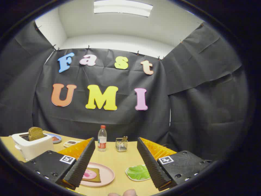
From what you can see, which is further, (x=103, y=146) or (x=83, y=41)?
(x=83, y=41)

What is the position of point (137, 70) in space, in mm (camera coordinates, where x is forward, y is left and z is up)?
(1183, -101, 436)

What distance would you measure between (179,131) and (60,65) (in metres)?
1.805

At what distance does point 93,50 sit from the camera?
1070 millimetres

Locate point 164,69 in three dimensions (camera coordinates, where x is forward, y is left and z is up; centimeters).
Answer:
(127.5, -56.5, 52.8)

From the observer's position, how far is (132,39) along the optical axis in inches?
57.04

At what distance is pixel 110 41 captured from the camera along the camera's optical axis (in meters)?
1.276

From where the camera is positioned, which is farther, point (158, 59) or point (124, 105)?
point (158, 59)

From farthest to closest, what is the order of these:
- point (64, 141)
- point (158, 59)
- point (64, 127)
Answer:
point (158, 59), point (64, 127), point (64, 141)

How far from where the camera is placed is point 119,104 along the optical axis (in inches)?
39.26

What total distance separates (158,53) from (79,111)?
1753 mm

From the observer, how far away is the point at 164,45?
5.389ft

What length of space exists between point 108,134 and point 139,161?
0.570 meters

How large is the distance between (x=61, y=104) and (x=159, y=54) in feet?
6.162

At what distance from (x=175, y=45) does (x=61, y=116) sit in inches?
111.58

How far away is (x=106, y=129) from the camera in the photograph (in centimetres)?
86.6

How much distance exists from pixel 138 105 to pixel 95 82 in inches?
24.11

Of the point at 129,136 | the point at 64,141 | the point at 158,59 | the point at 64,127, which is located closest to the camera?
the point at 64,141

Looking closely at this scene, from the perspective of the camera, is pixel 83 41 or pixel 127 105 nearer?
pixel 127 105

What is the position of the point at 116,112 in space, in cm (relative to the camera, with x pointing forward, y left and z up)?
(95.8, 15.1, -19.0)

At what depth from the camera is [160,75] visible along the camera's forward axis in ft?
4.034

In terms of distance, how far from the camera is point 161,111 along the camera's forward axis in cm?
107.0

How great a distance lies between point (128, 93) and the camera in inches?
41.96
